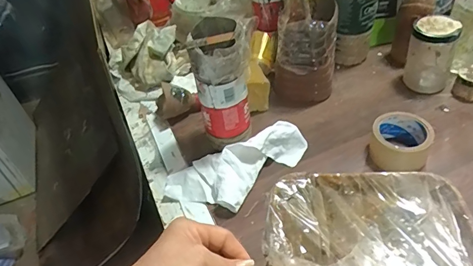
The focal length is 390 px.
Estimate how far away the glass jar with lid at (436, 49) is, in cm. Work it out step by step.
Endpoints: (441, 15), (419, 93)
Actual size: about 16.0 cm
Size in the image = sqrt((441 - 419)^2 + (93 - 15)^2) = 81 px
Depth = focal length * actual size / size in the image = 390 * 16.0 / 81 = 77.0 cm
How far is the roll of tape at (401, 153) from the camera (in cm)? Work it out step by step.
Endpoints: (369, 141), (433, 141)
Actual size: about 11.1 cm
Size in the image = 433 - 369 = 64 px
Depth = focal length * actual size / size in the image = 390 * 11.1 / 64 = 67.6 cm
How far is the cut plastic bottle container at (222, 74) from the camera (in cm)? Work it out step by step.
Endpoints: (219, 17), (218, 147)
Actual size: about 22.3 cm
Size in the image = sqrt((219 - 218)^2 + (147 - 17)^2) = 130 px
Depth = focal length * actual size / size in the image = 390 * 22.3 / 130 = 66.9 cm
